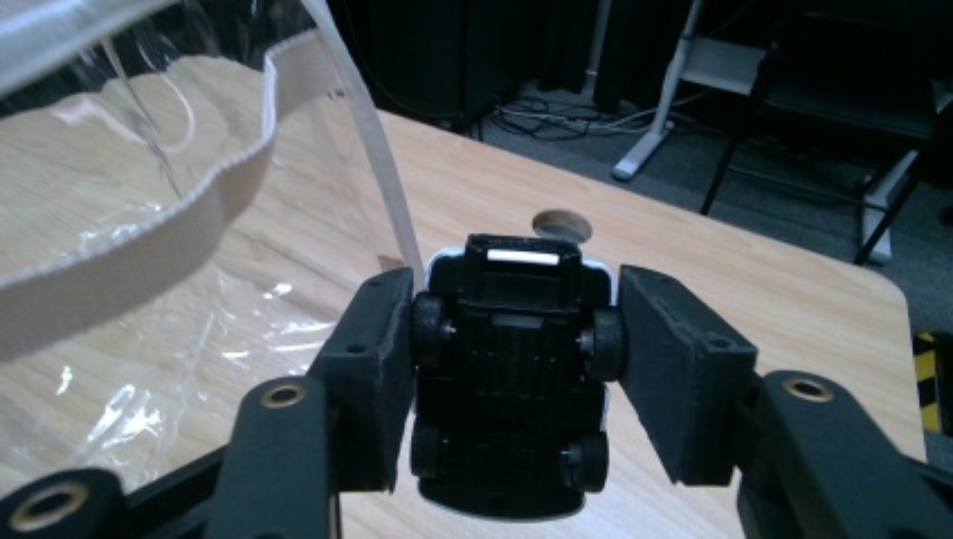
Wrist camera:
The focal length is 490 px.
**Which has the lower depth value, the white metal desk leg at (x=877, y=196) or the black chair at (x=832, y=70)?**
black chair

